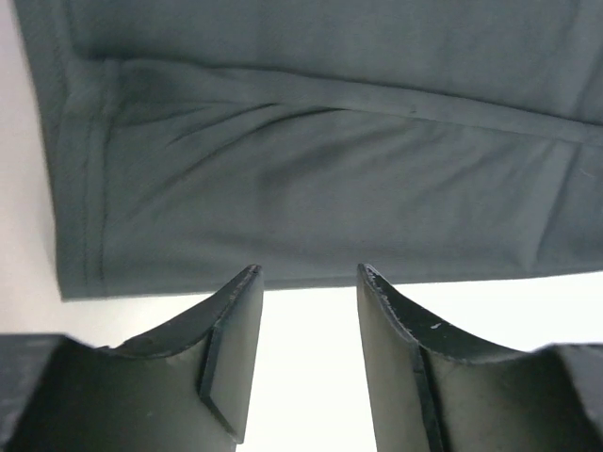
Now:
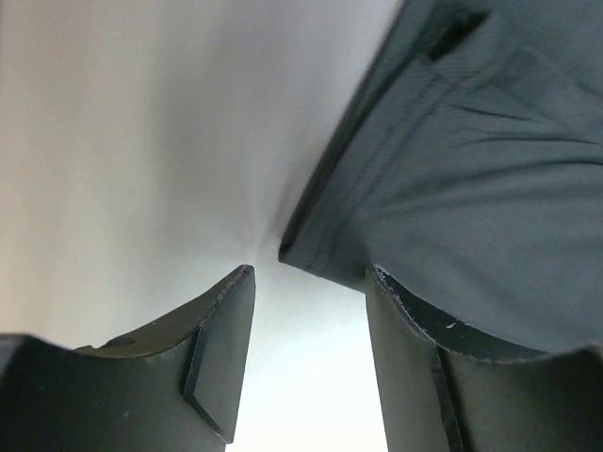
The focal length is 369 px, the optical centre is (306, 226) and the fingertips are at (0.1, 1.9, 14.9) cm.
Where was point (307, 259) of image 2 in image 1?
[81, 289]
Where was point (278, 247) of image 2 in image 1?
[57, 288]
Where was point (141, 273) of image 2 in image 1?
out of view
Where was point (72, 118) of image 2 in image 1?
out of view
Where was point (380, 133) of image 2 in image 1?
[78, 171]
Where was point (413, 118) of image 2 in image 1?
[97, 149]
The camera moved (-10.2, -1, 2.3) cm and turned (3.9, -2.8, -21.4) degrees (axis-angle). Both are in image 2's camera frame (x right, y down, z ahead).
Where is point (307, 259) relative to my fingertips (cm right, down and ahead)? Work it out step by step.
In image 1: (81, 289)
Lens distortion: small
Corrected for the turn = (81, 289) rotated by (-3.9, 2.8, 21.4) degrees = (92, 231)
Disparity in x = 92 - 307 = -215 px
Pixels from centre = 92 - 306 = -214 px
Depth = (focal length · move right - pixels from centre · move ahead) / disparity = (369 · (-10.2) - (-214) · 2.3) / (-215) = (-3763.8 - (-492.2)) / (-215) = -3271.6 / (-215) = 15.2 cm
Right of the camera = (x - centre x) · depth / focal length = (307 - 306) · 15.2 / 369 = 0.0 cm
Down from the camera = (y - centre y) · depth / focal length = (259 - 226) · 15.2 / 369 = 1.4 cm
Offset = (right, down, depth) - fingertips = (0.0, 1.4, 15.2) - (0.1, 1.9, 14.9) = (-0.1, -0.5, 0.3) cm
Would the fingertips close on that exact spot? maybe
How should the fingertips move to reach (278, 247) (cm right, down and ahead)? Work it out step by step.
In image 1: (57, 288)
Lens distortion: small
Corrected for the turn = (57, 288) rotated by (-3.9, 2.8, 21.4) degrees = (71, 221)
Disparity in x = 71 - 278 = -207 px
Pixels from centre = 71 - 306 = -235 px
Depth = (focal length · move right - pixels from centre · move ahead) / disparity = (369 · (-10.2) - (-235) · 2.3) / (-207) = (-3763.8 - (-540.5)) / (-207) = -3223.3 / (-207) = 15.6 cm
Right of the camera = (x - centre x) · depth / focal length = (278 - 306) · 15.6 / 369 = -1.2 cm
Down from the camera = (y - centre y) · depth / focal length = (247 - 226) · 15.6 / 369 = 0.9 cm
Offset = (right, down, depth) - fingertips = (-1.2, 0.9, 15.6) - (0.1, 1.9, 14.9) = (-1.3, -1.0, 0.7) cm
Would the fingertips close on that exact spot? maybe
